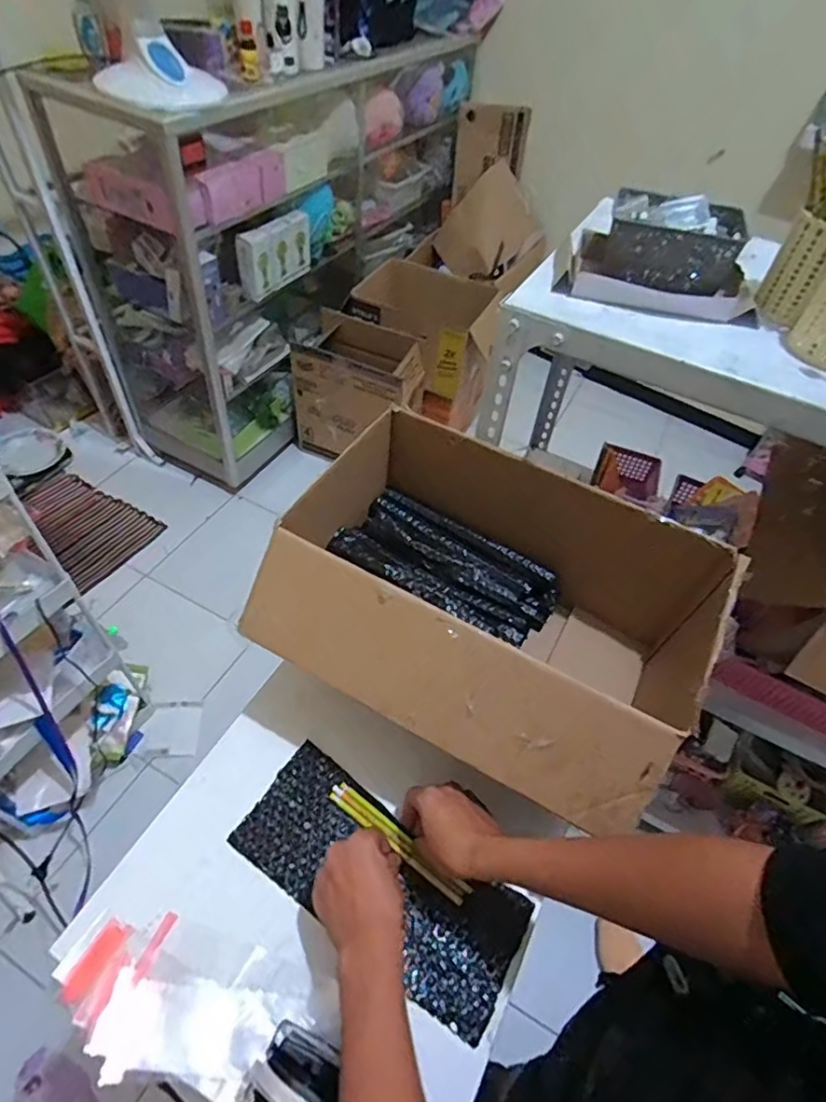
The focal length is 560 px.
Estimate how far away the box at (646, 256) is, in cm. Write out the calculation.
Endpoints: (568, 237), (764, 275)
True size ≈ 21.2 cm
Apparent size = √((764 - 568)² + (275 - 237)²) = 200 px
Depth = focal length · true size / apparent size = 560 · 21.2 / 200 = 59.4 cm
